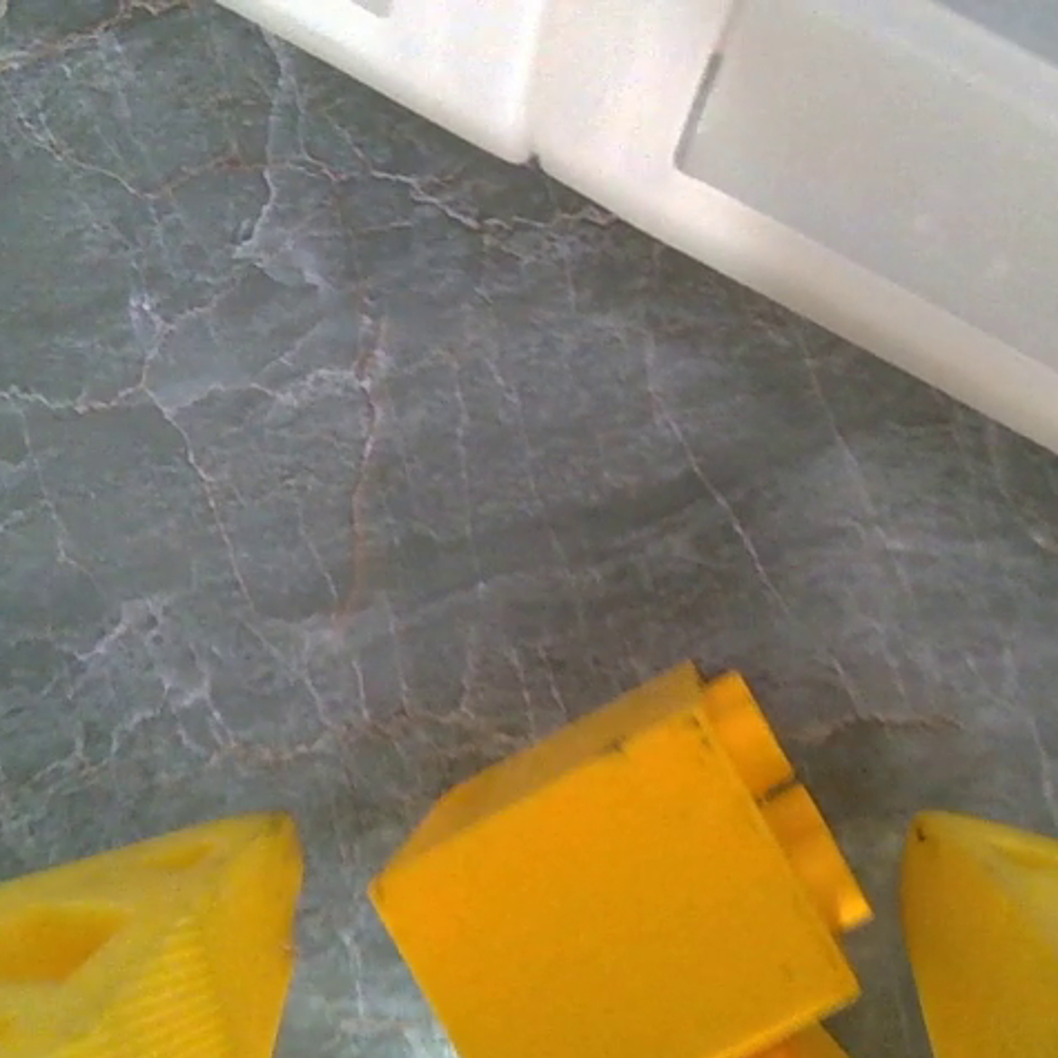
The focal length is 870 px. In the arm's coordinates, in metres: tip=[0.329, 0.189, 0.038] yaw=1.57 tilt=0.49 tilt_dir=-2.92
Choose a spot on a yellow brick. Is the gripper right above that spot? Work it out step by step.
Yellow brick: pixel (624, 892)
Where the gripper would land: (602, 854)
Gap right in the image ≈ 0.003 m
Gap up in the image ≈ 0.000 m
Image right, in the arm's axes = (cos(yaw), sin(yaw)) = (cos(1.57), sin(1.57)) = (0.001, 1.000)
Image up, in the arm's axes = (-sin(yaw), cos(yaw)) = (-1.000, 0.001)
Move = gap right * image right + gap up * image up = 0.003 * (0.001, 1.000) + 0.000 * (-1.000, 0.001) = (0.000, 0.003) m
Target = tip + move = (0.329, 0.189) + (0.000, 0.003) = (0.329, 0.192) m
Distance to move = sqrt(0.000^2 + 0.003^2) = 0.003 m
Lined up (within 0.02 m)? 0.003 < 0.02, so yes
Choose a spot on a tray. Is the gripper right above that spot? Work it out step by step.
Tray: pixel (947, 223)
Where the gripper would land: (602, 854)
Gap right in the image ≈ 0.031 m
Gap up in the image ≈ 0.061 m
Image right, in the arm's axes = (cos(yaw), sin(yaw)) = (cos(1.57), sin(1.57)) = (0.001, 1.000)
Image up, in the arm's axes = (-sin(yaw), cos(yaw)) = (-1.000, 0.001)
Move = gap right * image right + gap up * image up = 0.031 * (0.001, 1.000) + 0.061 * (-1.000, 0.001) = (-0.061, 0.031) m
Target = tip + move = (0.329, 0.189) + (-0.061, 0.031) = (0.268, 0.220) m
Distance to move = sqrt((-0.061)^2 + 0.031^2) = 0.068 m
Lined up (within 0.02 m)? 0.068 >= 0.02, so no
